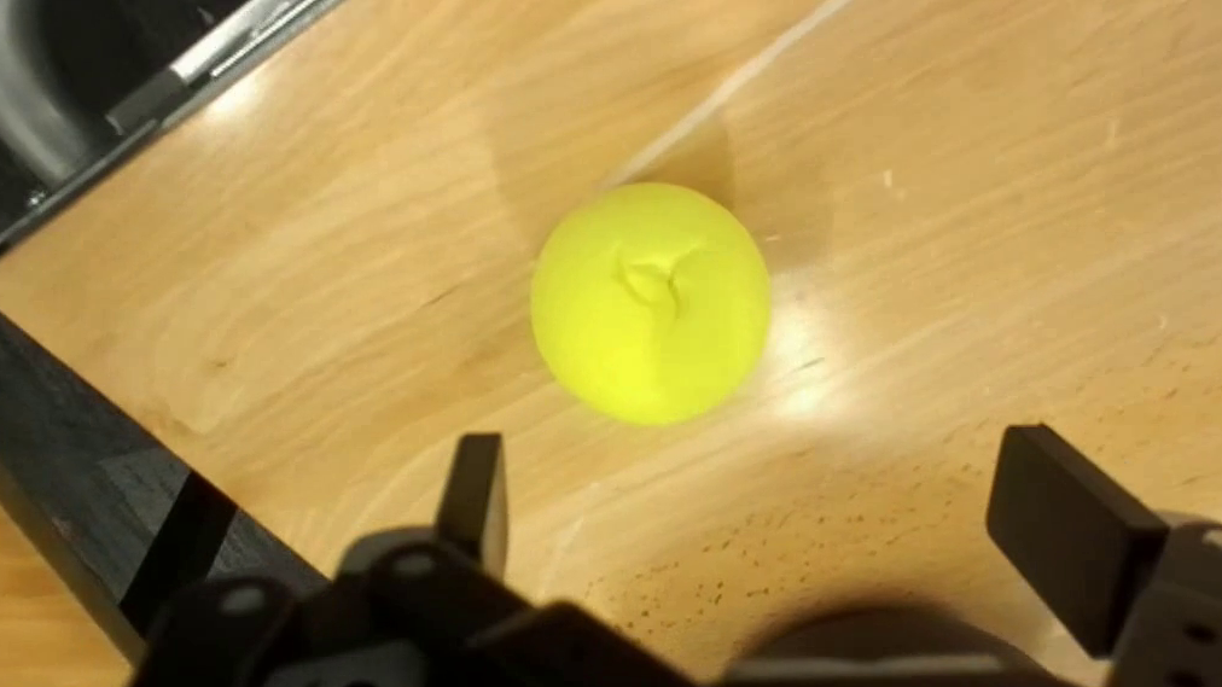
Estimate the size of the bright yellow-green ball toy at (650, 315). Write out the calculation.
Physical size ≈ 5.7 cm
Edges: (650, 184), (650, 424)
Size in pixels = 424 − 184 = 240 px
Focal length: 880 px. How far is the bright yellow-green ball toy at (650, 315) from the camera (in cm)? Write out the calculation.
Distance = focal length × physical size ÷ size in pixels = 880 × 5.7 ÷ 240 = 20.9 cm
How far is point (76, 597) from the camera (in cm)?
57.7
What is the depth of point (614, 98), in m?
0.223
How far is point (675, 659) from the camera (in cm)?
36.4
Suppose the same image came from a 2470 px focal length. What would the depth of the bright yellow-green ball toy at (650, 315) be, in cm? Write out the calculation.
Distance = focal length × physical size ÷ size in pixels = 2470 × 5.7 ÷ 240 = 58.7 cm
